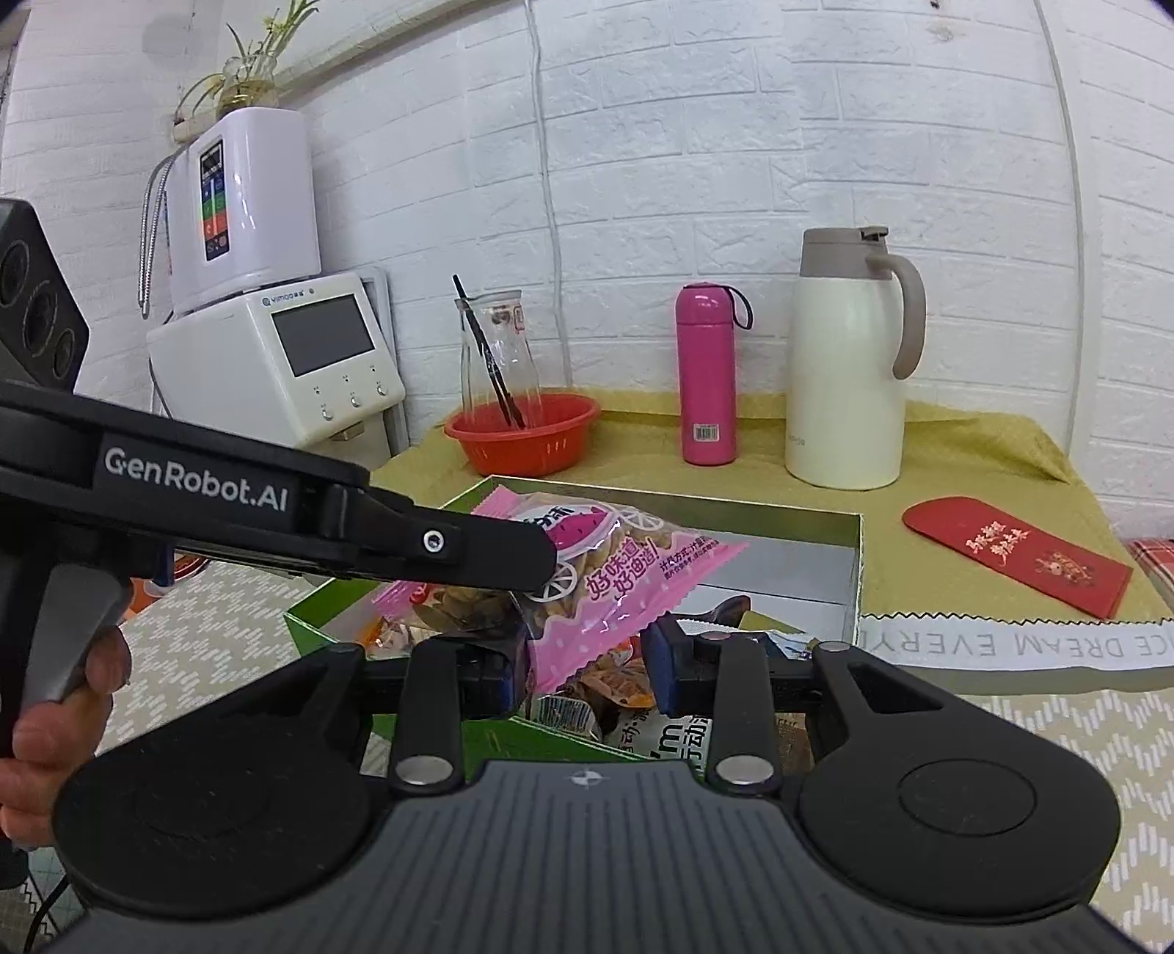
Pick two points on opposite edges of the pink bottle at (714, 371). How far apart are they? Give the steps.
Real size ≈ 19.9 cm
Opposite edges: (714, 284), (714, 464)
Size in pixels = 464 - 284 = 180 px
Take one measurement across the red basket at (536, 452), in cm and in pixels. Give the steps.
Real size ≈ 14.6 cm
Opposite edges: (465, 452), (590, 422)
Size in pixels = sqrt((590 - 465)^2 + (452 - 422)^2) = 129 px
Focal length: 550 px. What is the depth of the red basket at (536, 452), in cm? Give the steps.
Depth = focal length * real size / size in pixels = 550 * 14.6 / 129 = 62.2 cm
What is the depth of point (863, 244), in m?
0.432
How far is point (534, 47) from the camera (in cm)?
55.6
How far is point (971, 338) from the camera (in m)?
0.501
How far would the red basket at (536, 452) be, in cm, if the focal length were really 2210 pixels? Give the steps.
Depth = focal length * real size / size in pixels = 2210 * 14.6 / 129 = 250.1 cm
